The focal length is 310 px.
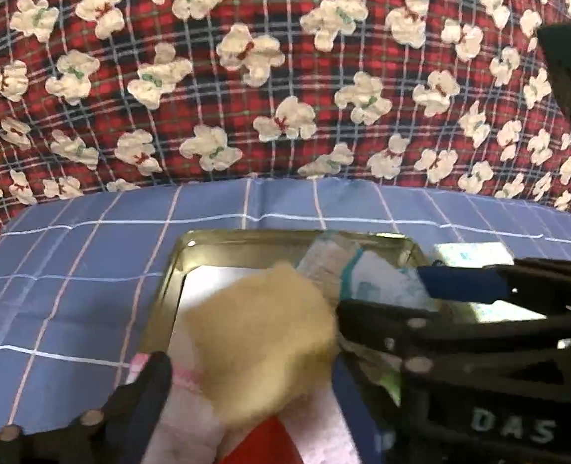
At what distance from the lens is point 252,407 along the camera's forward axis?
11.8cm

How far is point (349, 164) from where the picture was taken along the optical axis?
412 mm

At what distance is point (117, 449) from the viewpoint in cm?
5.3

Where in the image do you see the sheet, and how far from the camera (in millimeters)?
[50, 298], 221 millimeters

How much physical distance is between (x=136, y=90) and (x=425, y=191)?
41.3 cm

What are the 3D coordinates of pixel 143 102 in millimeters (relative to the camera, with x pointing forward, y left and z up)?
(303, 156, 156)

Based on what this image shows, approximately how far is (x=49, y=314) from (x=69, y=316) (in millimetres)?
25

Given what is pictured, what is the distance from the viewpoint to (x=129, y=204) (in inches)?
13.95

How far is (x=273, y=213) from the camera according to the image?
1.131 ft

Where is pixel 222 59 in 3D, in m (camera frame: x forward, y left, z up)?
(0.290, 0.062, 0.191)

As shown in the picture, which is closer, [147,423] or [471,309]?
[147,423]

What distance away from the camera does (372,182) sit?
417 millimetres

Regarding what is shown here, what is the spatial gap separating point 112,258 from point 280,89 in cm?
26.1

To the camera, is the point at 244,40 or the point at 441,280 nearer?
the point at 441,280

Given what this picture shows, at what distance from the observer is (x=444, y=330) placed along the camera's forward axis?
0.081m

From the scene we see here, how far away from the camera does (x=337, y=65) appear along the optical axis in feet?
1.028

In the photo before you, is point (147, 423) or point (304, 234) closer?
point (147, 423)

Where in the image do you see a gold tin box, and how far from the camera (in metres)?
(179, 258), 0.222 metres

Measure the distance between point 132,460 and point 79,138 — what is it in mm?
393
